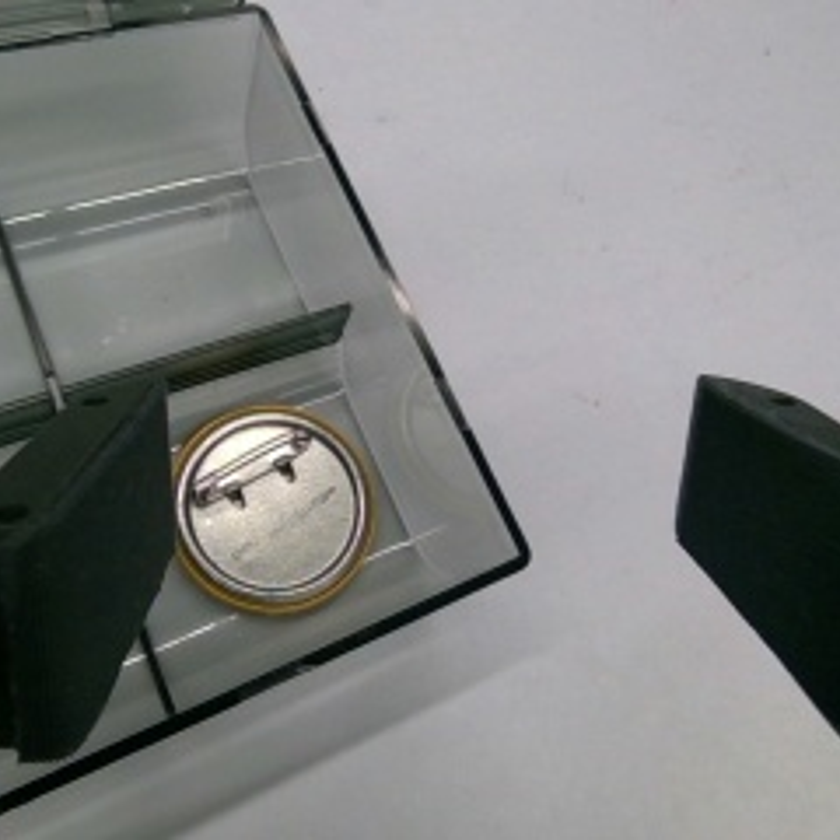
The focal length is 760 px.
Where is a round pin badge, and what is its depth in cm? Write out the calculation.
Pixel: (271, 481)
Edge pixels: (274, 407), (274, 614)
Size in pixels = 614 − 407 = 207 px
Physical size ≈ 4.4 cm
Distance from the camera = focal length × physical size / size in pixels = 760 × 4.4 / 207 = 16.2 cm
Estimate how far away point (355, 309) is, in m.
0.155
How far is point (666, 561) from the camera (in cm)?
18.4
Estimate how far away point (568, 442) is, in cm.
18.7
